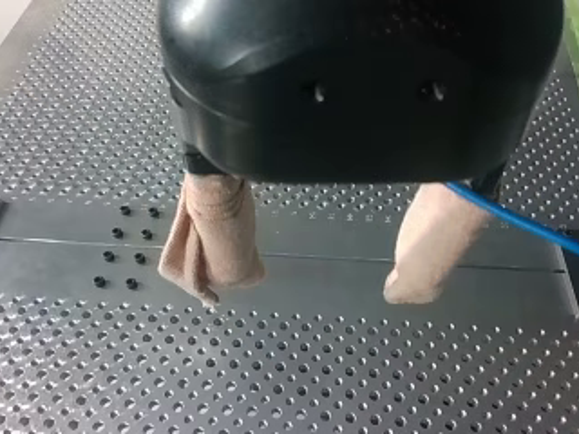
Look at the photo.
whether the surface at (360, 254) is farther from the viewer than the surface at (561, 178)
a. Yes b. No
b
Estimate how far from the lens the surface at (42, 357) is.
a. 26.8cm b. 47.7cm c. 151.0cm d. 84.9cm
b
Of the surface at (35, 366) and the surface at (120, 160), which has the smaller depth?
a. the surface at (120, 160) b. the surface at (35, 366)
b
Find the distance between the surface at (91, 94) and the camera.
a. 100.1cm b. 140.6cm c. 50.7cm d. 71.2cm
d
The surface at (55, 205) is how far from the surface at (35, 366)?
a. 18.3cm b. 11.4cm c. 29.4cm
a
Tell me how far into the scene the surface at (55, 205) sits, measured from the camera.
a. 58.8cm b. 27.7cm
a
